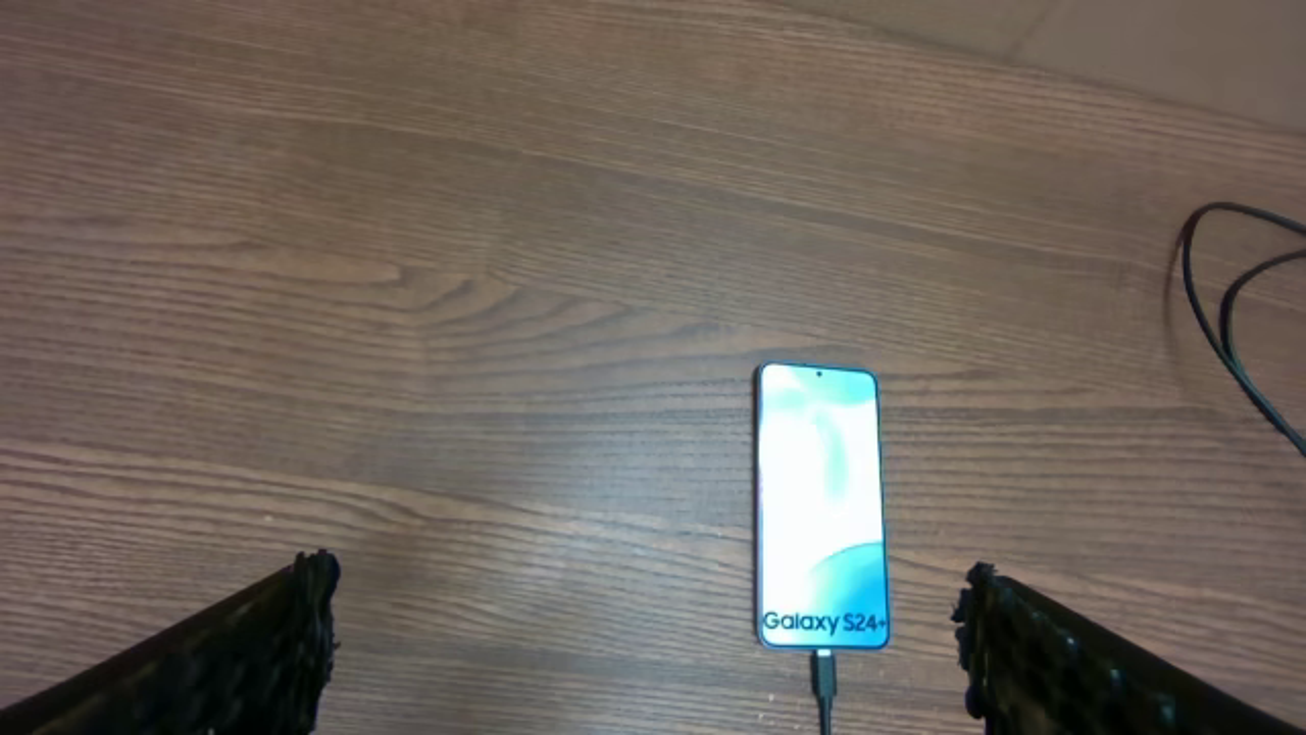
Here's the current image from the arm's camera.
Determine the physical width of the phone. Maybe 7.3 cm.
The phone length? It comes to about 15.6 cm.
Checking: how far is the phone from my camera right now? The camera is 36.5 cm from the phone.
